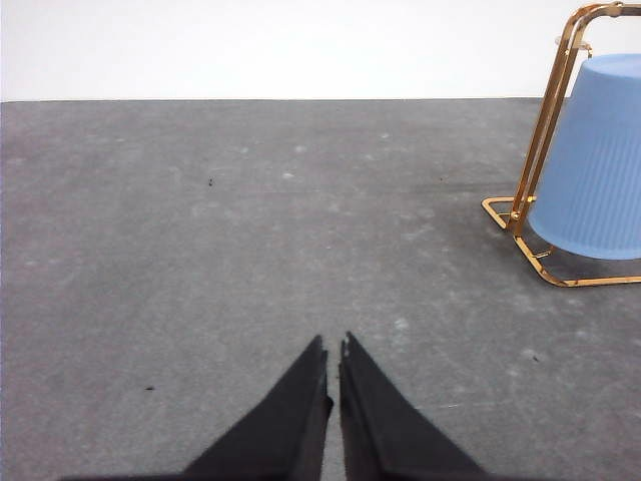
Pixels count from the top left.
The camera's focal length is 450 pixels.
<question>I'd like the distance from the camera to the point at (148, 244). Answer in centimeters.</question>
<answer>About 36.2 cm</answer>
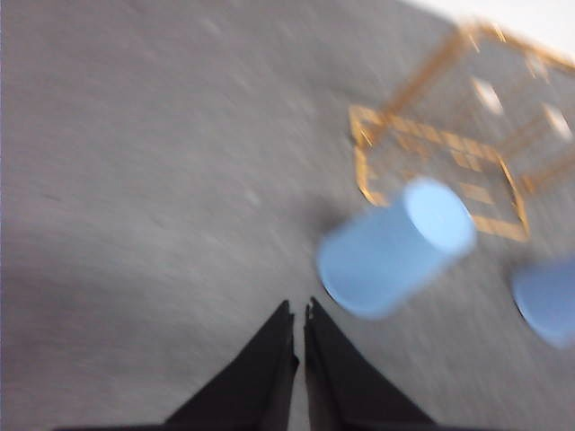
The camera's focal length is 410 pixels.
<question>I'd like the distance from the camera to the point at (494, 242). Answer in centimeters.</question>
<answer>About 46.5 cm</answer>
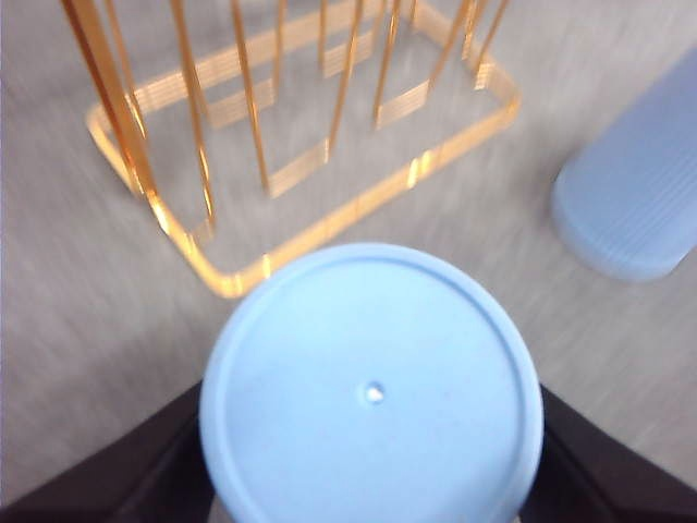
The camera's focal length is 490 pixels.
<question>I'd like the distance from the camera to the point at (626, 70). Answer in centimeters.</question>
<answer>About 36.5 cm</answer>
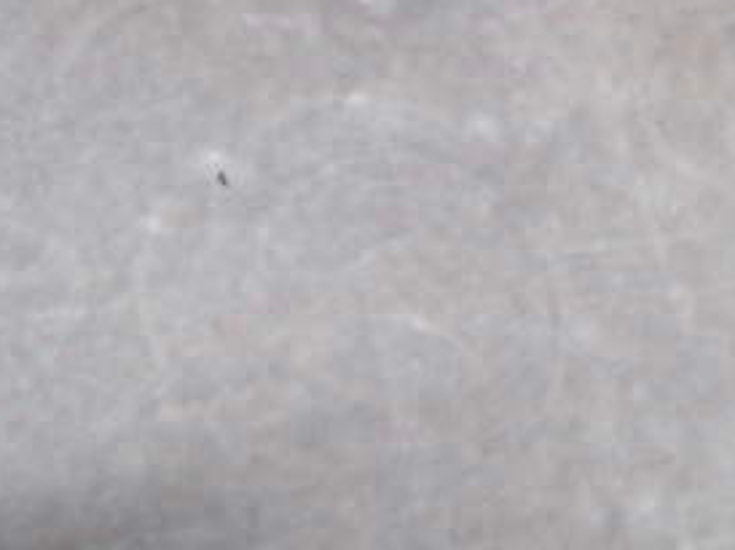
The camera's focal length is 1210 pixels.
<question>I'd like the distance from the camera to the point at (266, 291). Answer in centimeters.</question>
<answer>About 28.5 cm</answer>
